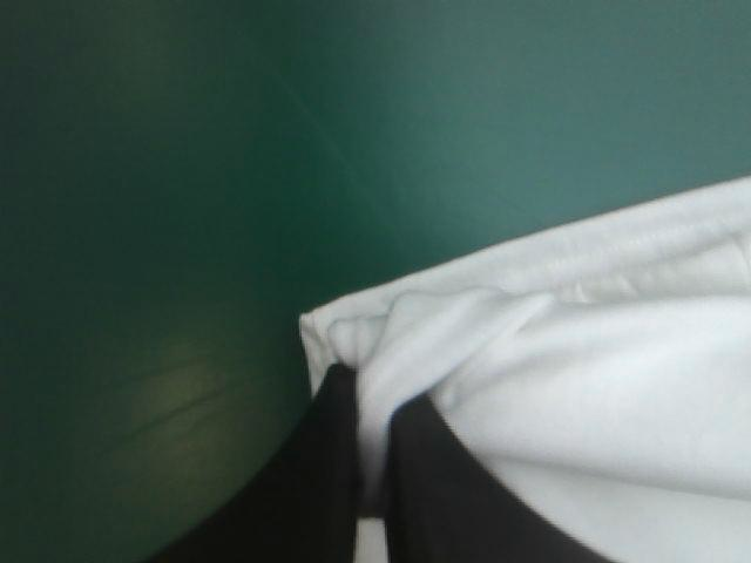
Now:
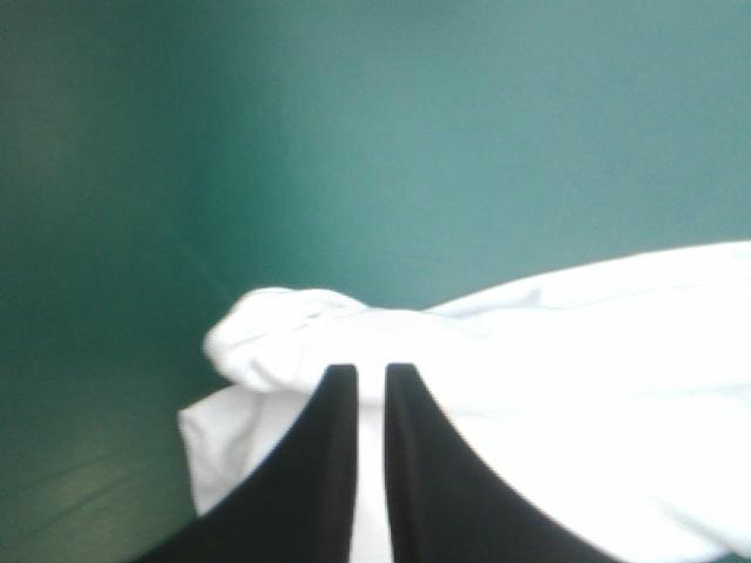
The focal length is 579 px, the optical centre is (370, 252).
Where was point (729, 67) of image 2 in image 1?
out of view
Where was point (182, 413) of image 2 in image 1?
[303, 318]
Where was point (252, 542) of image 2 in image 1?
on the gripper
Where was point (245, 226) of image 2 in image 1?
[395, 96]
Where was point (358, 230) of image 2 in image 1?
[543, 108]
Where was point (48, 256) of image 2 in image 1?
[160, 119]
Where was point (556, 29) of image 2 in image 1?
out of view
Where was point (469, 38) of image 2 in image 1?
out of view
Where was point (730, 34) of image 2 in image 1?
out of view
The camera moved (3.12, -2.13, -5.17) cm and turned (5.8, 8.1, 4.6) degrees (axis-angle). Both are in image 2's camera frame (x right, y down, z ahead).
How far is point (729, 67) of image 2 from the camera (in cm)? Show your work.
Match in image 1: out of view, so can't triangulate
Depth ≈ 26.0 cm
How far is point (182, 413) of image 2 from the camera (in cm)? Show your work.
Match in image 1: (303, 318)
Lens distortion: small
Corrected for the turn = (303, 318) rotated by (-5.8, -8.1, -4.6) degrees = (224, 390)
Disparity in x = 224 - 182 = 42 px
Pixels from centre = 224 - 370 = -146 px
Depth = (focal length × move right - pixels from centre × move ahead) / disparity = (579 × 3.12 - (-146) × (-5.17)) / 42 = (1806.48 - 754.82) / 42 = 1051.66 / 42 = 25.0 cm
